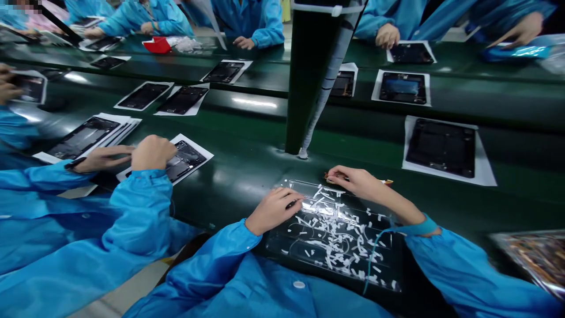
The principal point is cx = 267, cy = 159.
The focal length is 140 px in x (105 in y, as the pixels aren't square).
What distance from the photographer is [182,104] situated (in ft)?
2.127

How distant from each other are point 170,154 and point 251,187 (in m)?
0.247

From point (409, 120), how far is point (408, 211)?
462 millimetres

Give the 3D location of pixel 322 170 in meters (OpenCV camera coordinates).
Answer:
(0.165, 0.044, 0.416)

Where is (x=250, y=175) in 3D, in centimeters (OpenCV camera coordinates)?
(-5.6, 6.8, 43.8)

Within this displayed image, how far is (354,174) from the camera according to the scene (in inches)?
11.94

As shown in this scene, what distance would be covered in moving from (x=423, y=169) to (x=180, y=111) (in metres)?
0.940

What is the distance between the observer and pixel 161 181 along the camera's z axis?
31.0 cm

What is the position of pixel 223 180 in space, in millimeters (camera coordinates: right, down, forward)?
(-141, 89, 442)

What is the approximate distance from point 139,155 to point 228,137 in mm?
257

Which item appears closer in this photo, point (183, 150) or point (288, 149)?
point (288, 149)

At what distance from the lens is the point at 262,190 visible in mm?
404

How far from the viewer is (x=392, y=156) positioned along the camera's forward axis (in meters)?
0.423

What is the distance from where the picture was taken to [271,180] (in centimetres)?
41.3

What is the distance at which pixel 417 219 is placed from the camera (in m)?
0.235

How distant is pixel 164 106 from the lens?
656 millimetres

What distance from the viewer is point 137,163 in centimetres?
29.5

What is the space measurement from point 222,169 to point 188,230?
0.367 meters

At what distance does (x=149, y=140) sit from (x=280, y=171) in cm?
35.2
